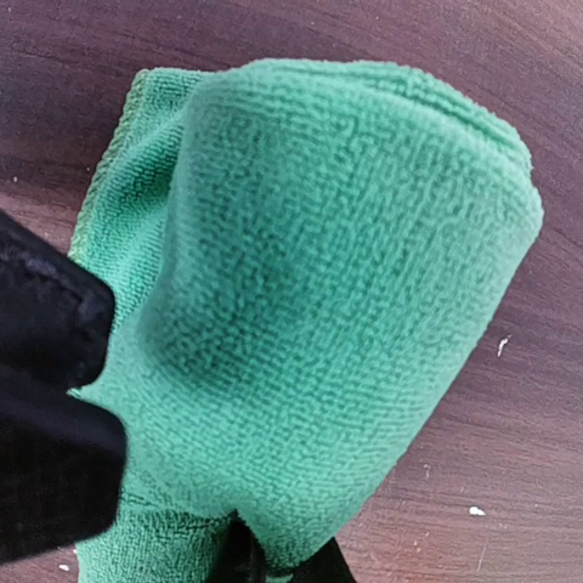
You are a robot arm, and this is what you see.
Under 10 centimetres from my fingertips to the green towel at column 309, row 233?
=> Yes
